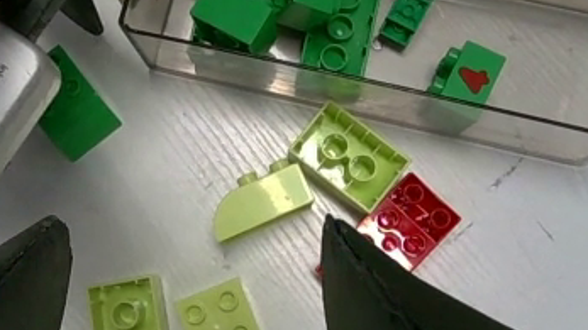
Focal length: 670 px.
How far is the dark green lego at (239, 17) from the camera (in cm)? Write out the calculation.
Real size ≈ 3.9 cm
Opposite edges: (195, 2), (277, 30)
Size in the image = sqrt((277 - 195)^2 + (30 - 2)^2) = 87 px
Distance from the camera = focal length * real size / size in the image = 670 * 3.9 / 87 = 30.0 cm
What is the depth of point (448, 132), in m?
0.317
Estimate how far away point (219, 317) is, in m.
0.300
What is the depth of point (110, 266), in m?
0.326
